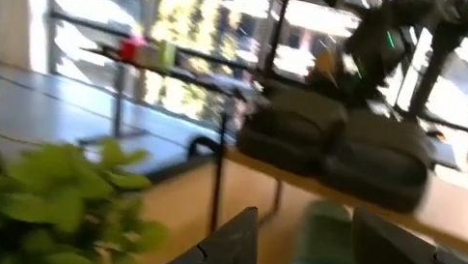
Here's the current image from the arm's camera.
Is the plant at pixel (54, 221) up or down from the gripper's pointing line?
The gripper should go down.
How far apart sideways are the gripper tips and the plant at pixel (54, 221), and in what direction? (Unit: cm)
13.5 cm to the left, roughly.
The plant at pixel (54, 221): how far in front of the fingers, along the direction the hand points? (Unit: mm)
55 mm or so.
